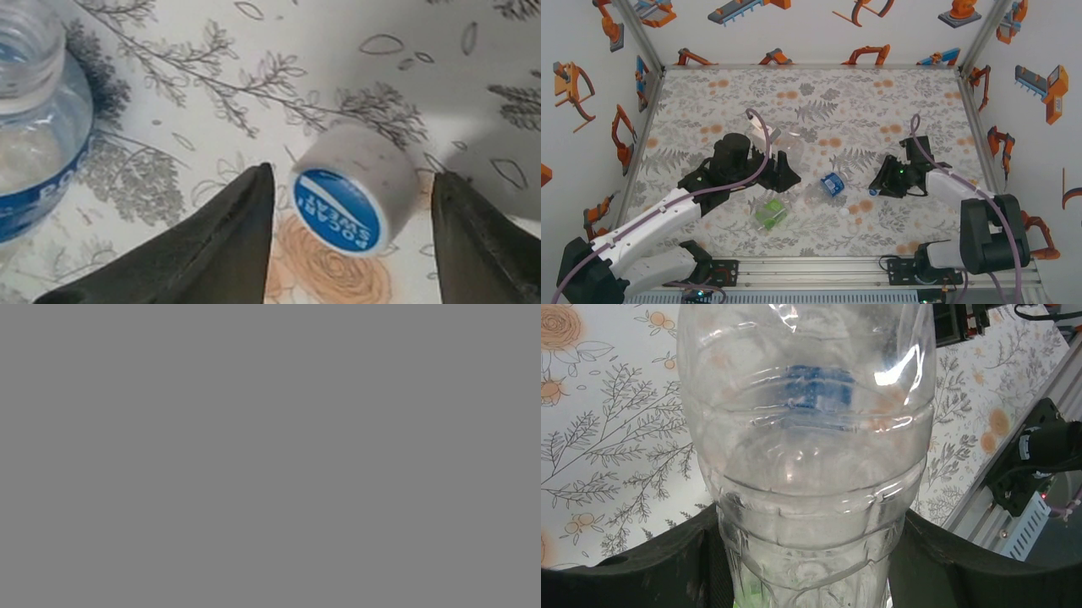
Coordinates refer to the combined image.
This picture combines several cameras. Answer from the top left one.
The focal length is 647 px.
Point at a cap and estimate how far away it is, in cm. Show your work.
Location: (348, 193)
Edges: (310, 148), (398, 231)
Size in pixels = √((398 − 310)² + (231 − 148)²) = 121 px
Physical size ≈ 2.9 cm
Depth = focal length × physical size / size in pixels = 647 × 2.9 / 121 = 15.5 cm
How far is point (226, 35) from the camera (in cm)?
16.4
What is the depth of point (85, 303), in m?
0.07
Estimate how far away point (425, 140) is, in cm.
14.6
